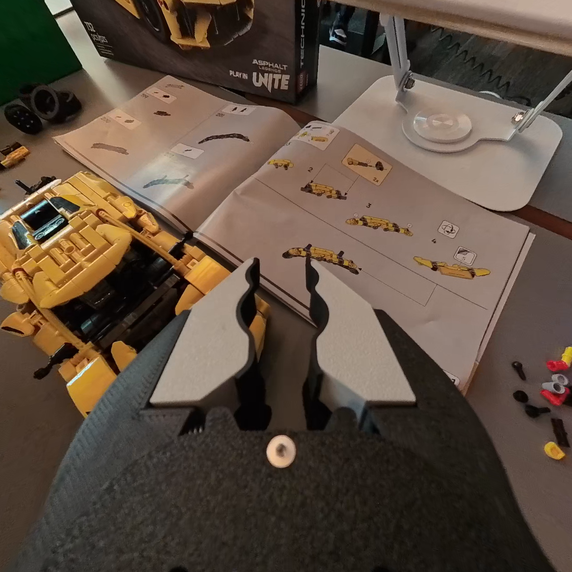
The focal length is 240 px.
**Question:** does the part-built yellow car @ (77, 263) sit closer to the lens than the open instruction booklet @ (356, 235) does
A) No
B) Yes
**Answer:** B

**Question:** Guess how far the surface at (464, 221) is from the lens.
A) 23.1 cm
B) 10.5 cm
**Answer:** A

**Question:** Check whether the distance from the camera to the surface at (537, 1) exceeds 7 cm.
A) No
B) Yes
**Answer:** B

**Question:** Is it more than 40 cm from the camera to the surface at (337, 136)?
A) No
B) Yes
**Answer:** A

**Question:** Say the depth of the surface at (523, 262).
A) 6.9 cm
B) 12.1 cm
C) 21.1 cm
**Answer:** C

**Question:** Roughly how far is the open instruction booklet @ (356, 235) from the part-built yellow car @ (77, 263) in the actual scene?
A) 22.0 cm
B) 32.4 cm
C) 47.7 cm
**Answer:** A

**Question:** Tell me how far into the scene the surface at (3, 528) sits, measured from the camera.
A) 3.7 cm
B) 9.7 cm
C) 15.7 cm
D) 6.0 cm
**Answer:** C

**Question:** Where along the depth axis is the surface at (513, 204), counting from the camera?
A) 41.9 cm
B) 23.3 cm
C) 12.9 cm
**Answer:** B

